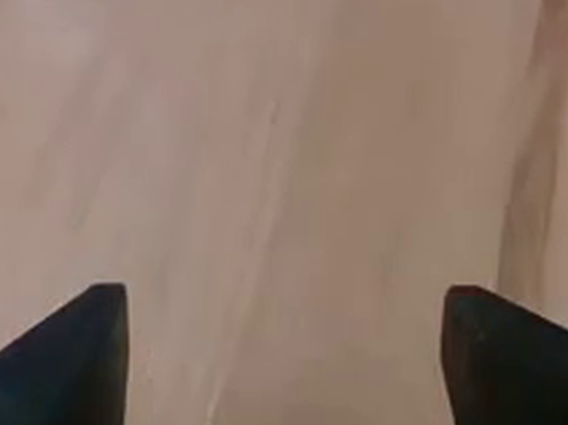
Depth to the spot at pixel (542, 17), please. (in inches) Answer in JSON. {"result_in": 8.4}
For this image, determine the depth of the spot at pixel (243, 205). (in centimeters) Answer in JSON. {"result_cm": 17.4}
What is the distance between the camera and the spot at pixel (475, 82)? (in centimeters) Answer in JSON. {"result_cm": 20.0}
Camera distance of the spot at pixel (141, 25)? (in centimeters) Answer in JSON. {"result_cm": 18.3}
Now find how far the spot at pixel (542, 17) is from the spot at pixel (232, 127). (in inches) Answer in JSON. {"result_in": 3.3}
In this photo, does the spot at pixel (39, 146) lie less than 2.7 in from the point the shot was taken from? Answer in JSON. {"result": false}
